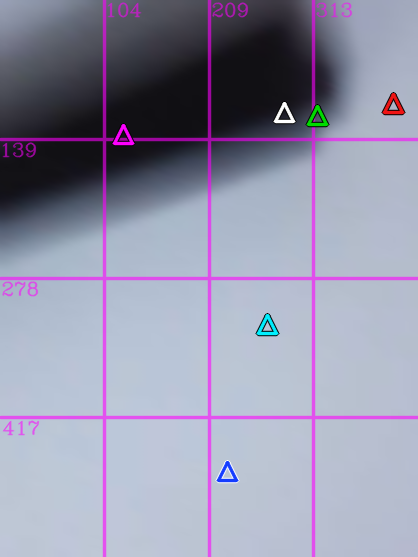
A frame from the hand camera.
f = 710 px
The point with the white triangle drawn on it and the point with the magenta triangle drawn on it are 0.026 metres apart.
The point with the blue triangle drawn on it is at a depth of 0.115 metres.
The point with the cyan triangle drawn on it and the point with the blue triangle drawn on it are 0.026 metres apart.
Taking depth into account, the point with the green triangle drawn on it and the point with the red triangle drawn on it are 0.010 metres apart.
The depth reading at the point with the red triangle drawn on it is 0.091 metres.
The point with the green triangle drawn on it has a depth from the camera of 0.096 metres.
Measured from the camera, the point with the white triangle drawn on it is 0.098 metres away.
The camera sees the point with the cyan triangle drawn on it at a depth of 0.106 metres.
